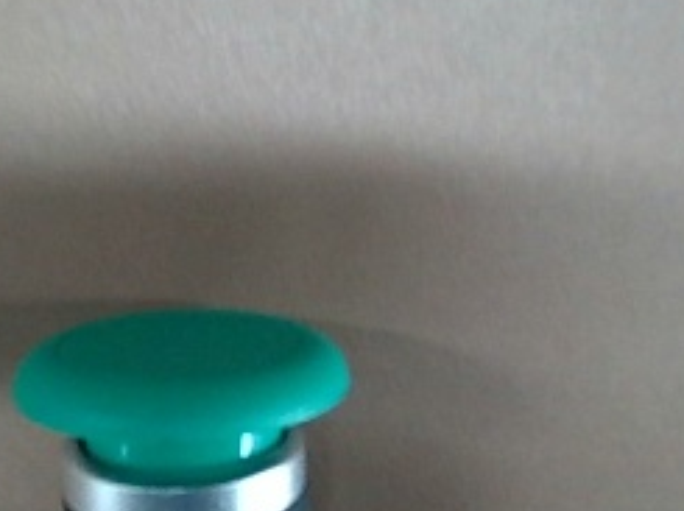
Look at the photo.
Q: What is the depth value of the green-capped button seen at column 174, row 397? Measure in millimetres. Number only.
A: 116
